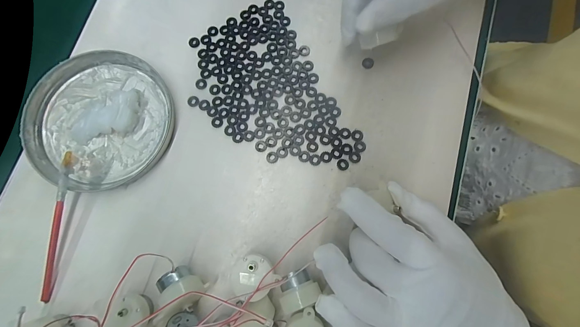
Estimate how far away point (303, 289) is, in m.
0.185
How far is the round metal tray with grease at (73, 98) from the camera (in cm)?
23.4
